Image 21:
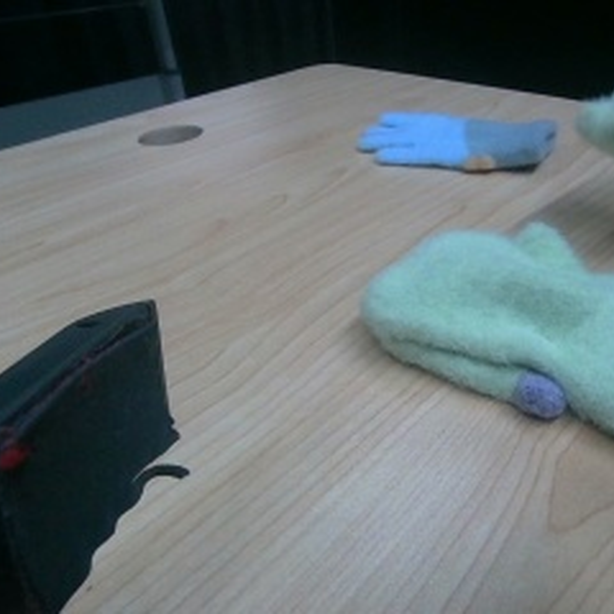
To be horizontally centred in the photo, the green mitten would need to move left.
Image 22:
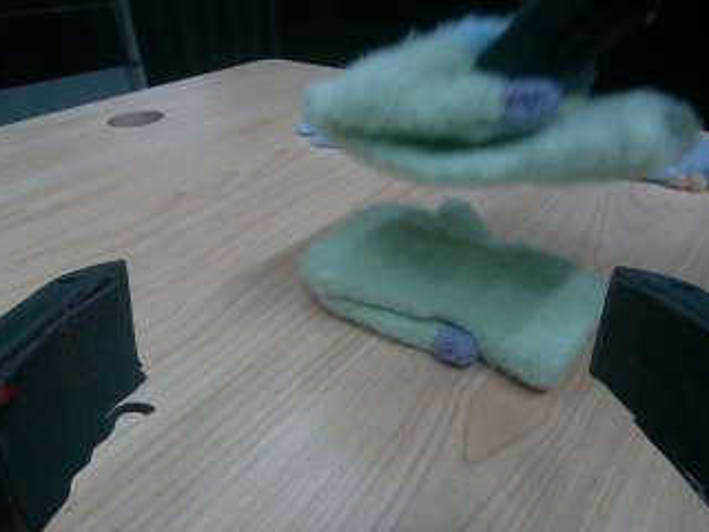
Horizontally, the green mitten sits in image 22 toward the right.
